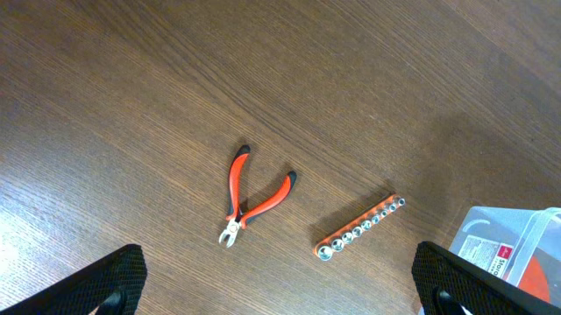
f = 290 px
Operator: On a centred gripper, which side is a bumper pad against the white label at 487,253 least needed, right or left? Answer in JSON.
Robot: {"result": "left"}
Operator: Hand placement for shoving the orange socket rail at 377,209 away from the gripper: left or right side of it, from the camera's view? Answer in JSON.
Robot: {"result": "left"}
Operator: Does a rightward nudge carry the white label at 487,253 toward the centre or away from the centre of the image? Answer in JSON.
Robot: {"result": "away from the centre"}
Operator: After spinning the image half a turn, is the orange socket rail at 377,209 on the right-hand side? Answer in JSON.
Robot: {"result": "no"}
